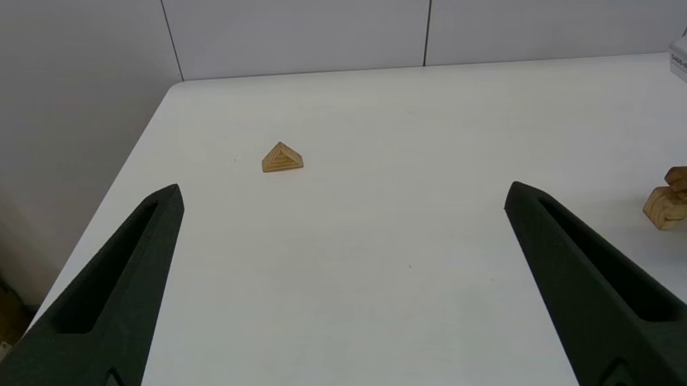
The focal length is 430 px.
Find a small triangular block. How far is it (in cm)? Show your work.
Location: (281, 160)
Opposite edges: (262, 158), (298, 153)
Span in the image = sqrt((298 - 262)**2 + (158 - 153)**2) = 36 px
Physical span ~ 4.3 cm
Depth = focal length * physical span / span in the image = 430 * 4.3 / 36 = 51.4 cm
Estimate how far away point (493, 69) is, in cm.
68.3
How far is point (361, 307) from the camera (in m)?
0.351
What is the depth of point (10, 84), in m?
0.719
